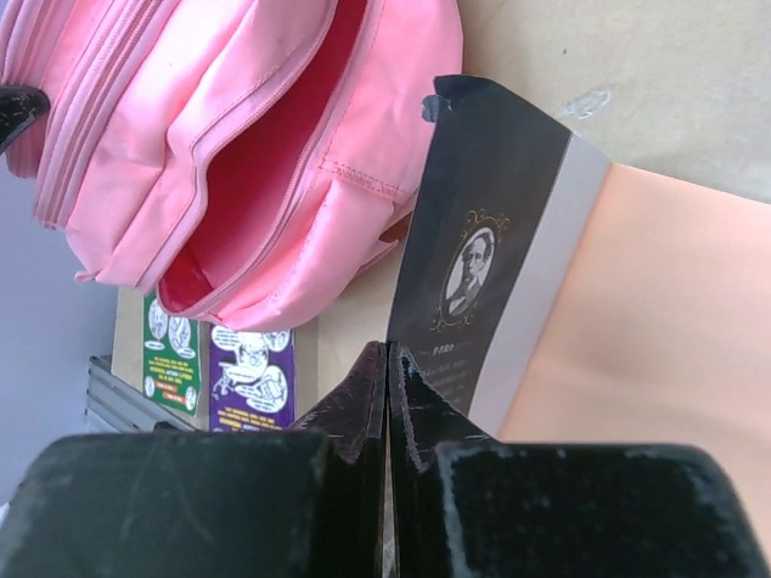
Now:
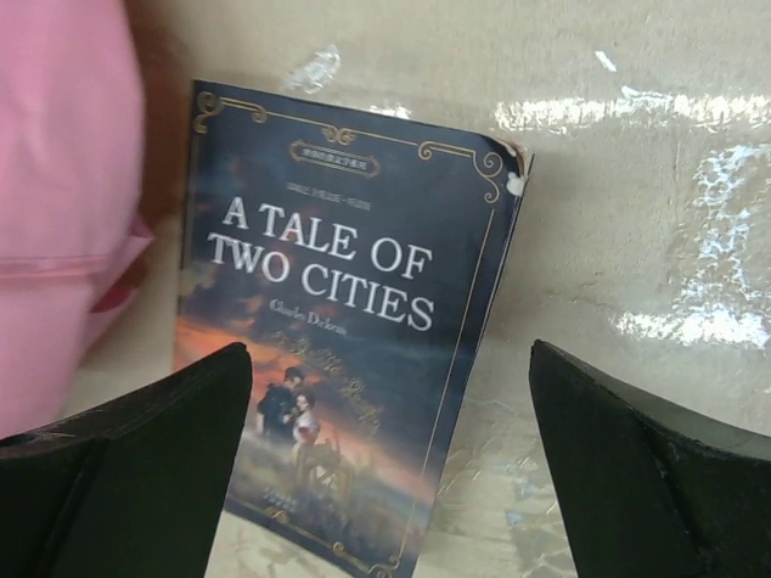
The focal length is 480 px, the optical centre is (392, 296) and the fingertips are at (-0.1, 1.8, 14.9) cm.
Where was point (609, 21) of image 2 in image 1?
out of view
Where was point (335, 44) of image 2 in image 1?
[608, 85]
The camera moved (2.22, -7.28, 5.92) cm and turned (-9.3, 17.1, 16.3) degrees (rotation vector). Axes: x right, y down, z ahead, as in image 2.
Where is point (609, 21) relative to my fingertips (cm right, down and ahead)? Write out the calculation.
Same point in image 1: out of view, so can't triangulate
Depth ≈ 16.9 cm
Right of the camera ≈ 7.8 cm
Down from the camera ≈ -9.8 cm
From the fingertips = (right, down, depth) - fingertips = (7.8, -9.8, 16.9) - (-0.1, 1.8, 14.9) = (7.9, -11.6, 2.0) cm
Between the fingers? no
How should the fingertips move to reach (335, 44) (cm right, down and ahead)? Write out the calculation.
Same point in image 1: (608, 85)
Lens distortion: small
Without the rotation = (608, 85) rotated by (9.3, -17.1, -16.3) degrees = (387, -32)
Disparity in y = -32 - 44 = -76 px
Pixels from centre = -32 - 296 = -328 px
Depth = (focal length · move down - pixels from centre · move ahead) / disparity = (480 · (-7.28) - (-328) · 5.92) / (-76) = (-3494.4 - (-1941.76)) / (-76) = -1552.64 / (-76) = 20.4 cm
Right of the camera = (x - centre x) · depth / focal length = (335 - 392) · 20.4 / 480 = -2.4 cm
Down from the camera = (y - centre y) · depth / focal length = (44 - 296) · 20.4 / 480 = -10.7 cm
From the fingertips = (right, down, depth) - fingertips = (-2.4, -10.7, 20.4) - (-0.1, 1.8, 14.9) = (-2.3, -12.5, 5.5) cm
Between the fingers? no
